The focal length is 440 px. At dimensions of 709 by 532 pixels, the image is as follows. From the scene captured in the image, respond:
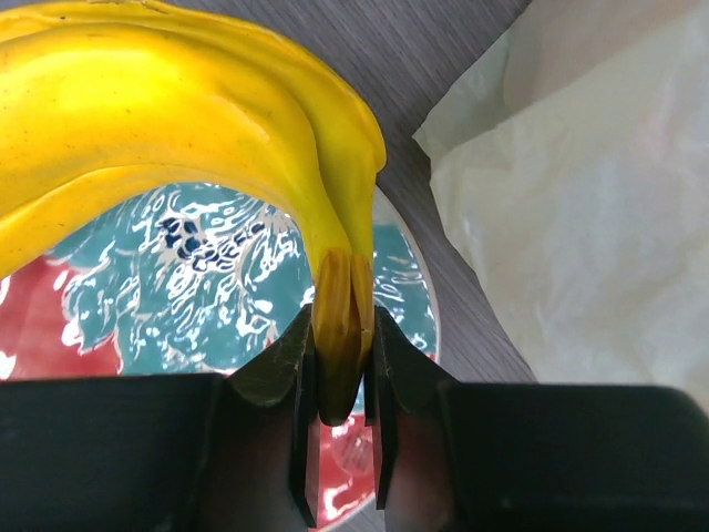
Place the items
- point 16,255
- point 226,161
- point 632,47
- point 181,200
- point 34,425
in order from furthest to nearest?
point 181,200, point 16,255, point 226,161, point 632,47, point 34,425

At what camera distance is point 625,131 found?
0.316 ft

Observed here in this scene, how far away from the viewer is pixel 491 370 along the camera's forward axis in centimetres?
22.8

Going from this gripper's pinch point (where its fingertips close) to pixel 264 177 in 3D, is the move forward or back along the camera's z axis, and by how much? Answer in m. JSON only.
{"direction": "back", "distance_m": 0.031}

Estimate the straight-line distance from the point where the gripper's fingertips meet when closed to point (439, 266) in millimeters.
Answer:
82

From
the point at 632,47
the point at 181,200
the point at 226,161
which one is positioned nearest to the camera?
the point at 632,47

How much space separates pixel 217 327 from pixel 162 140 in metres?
0.11

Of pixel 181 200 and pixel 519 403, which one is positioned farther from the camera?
pixel 181 200

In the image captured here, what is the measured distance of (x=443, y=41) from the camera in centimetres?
19.6

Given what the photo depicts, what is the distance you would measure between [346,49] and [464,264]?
4.54 inches

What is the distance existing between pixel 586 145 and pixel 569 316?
0.212 ft

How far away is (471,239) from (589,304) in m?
0.04

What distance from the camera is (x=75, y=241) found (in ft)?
0.63

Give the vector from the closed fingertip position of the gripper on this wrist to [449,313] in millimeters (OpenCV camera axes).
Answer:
(50, 6, 71)

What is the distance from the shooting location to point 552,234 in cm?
12.8

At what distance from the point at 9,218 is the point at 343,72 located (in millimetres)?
142

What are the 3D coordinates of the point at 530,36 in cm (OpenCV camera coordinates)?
(8.0, -10.5, 19.7)

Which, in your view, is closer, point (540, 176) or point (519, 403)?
point (519, 403)

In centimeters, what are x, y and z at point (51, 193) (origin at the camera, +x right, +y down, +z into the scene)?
(-9.7, -2.3, 13.6)

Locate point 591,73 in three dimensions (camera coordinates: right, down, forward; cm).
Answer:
(5.3, -4.4, 9.8)

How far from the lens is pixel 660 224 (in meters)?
0.11

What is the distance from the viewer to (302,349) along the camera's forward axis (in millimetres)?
104

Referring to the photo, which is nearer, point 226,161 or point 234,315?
point 226,161

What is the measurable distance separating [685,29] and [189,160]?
0.12 metres

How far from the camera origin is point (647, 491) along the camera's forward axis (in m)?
0.03

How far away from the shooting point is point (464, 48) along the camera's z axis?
0.20m

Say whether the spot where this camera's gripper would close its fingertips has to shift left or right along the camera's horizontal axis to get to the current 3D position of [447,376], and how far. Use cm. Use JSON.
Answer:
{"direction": "right", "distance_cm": 2.1}
